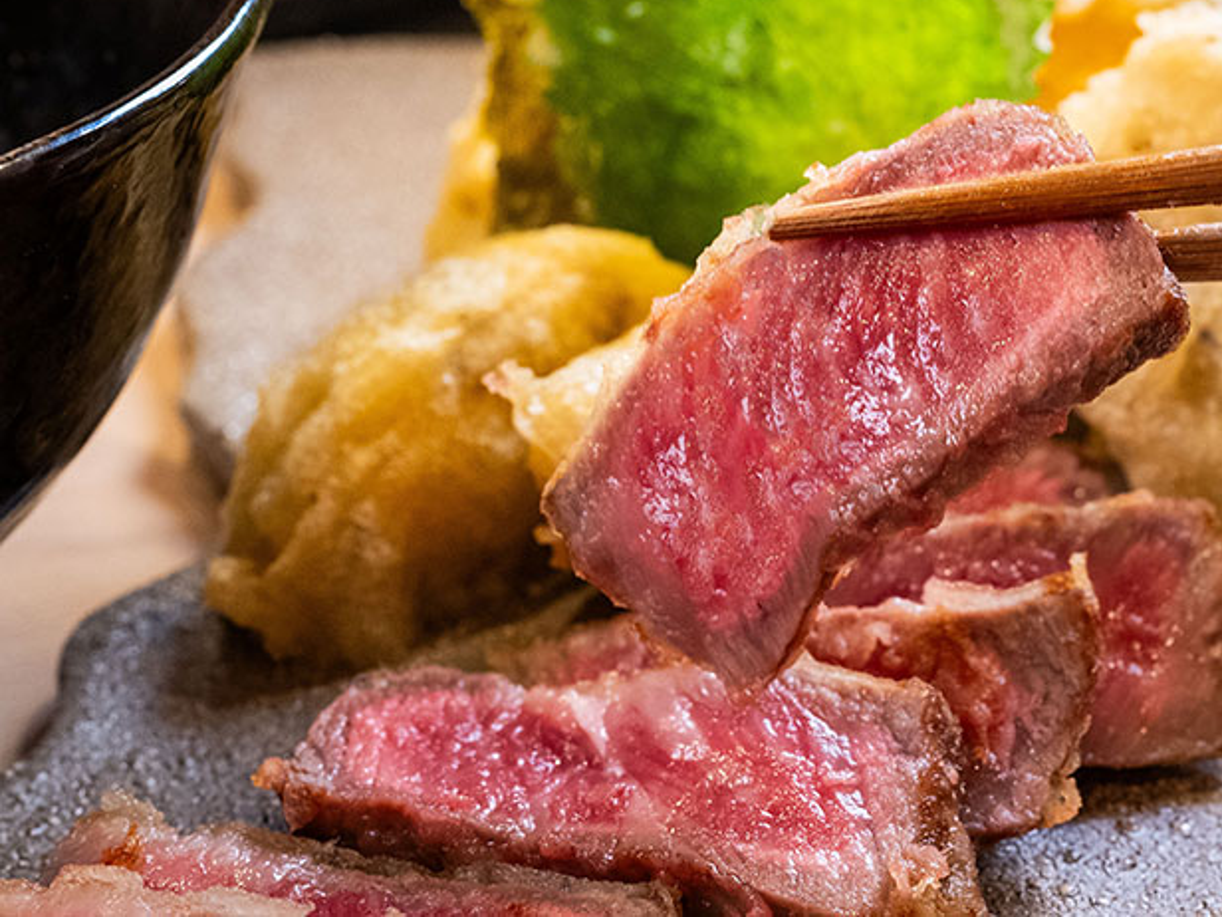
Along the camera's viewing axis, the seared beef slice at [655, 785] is 21.9 cm out.
